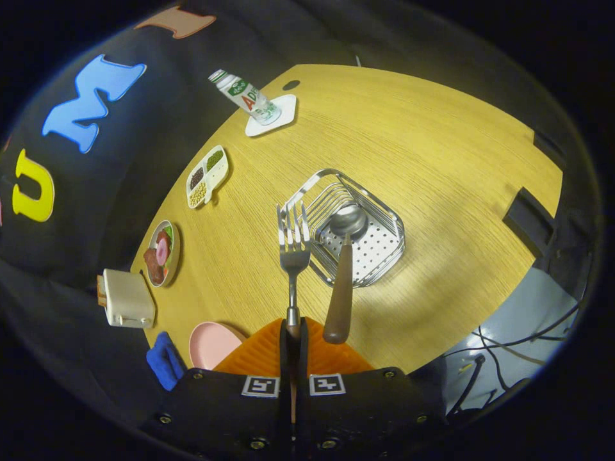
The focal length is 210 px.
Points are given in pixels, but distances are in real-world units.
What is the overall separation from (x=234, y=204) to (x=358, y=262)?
0.27 metres

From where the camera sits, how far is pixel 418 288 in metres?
0.20

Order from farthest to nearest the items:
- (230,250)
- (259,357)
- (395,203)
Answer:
(230,250) > (395,203) > (259,357)

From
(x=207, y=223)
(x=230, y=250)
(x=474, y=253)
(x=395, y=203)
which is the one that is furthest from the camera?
(x=207, y=223)

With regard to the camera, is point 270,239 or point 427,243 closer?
point 427,243

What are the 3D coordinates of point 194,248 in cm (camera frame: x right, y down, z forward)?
(-25.3, 4.4, 42.2)

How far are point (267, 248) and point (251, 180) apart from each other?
16.9 centimetres

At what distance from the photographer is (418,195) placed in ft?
0.75

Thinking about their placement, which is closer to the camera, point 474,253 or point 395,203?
point 474,253

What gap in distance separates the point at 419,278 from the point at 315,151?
0.27 meters

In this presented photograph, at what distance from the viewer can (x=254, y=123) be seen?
1.460 feet

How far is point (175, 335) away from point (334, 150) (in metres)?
0.58

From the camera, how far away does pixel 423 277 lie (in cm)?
19.6

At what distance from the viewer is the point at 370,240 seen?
0.772 feet

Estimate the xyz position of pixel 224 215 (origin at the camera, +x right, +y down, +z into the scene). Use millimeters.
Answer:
(-165, -36, 397)

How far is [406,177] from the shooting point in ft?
0.80

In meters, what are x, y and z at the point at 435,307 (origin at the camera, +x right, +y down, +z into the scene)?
(0.136, 0.090, 0.178)

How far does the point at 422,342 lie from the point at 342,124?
385 mm

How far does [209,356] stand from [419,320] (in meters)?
0.36

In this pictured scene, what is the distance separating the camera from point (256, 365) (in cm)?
7.7

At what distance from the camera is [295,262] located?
0.479 feet

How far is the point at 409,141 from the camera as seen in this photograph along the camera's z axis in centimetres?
25.4

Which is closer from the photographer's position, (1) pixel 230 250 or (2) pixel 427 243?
(2) pixel 427 243
